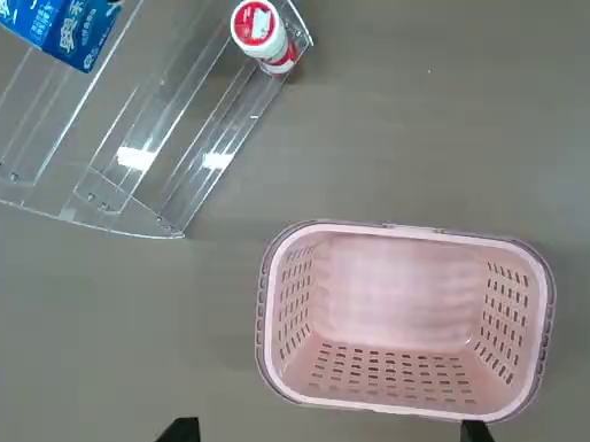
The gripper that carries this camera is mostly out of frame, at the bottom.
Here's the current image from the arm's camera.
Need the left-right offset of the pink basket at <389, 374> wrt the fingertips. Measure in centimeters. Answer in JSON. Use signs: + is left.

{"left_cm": -4.3}

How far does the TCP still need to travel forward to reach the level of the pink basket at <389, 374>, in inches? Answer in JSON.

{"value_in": 15.4}

